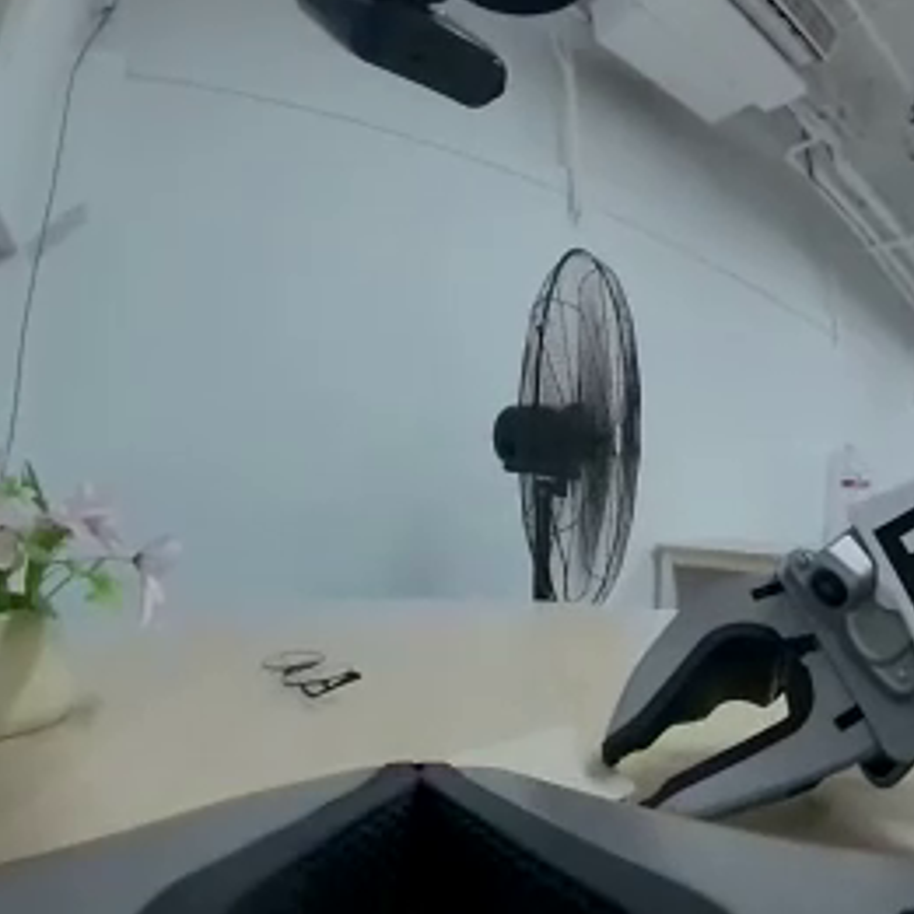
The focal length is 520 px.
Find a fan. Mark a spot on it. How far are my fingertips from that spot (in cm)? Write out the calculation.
Where the fingertips would meet: pixel (440, 739), depth ~ 11.0 cm
Fan: pixel (569, 439), depth ~ 102.9 cm
Forward = object depth - fingertip depth = 102.9 - 11.0 = 91.9 cm
Right of the fingertips ~ 32.4 cm
Down from the fingertips ~ -17.0 cm
Straight-line distance = sqrt(forward**2 + right**2 + down**2) = sqrt(91.9**2 + 32.4**2 + (-17.0)**2) = 98.9 cm
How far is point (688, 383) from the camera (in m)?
2.110
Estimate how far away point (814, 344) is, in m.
2.600
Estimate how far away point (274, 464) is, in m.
1.393
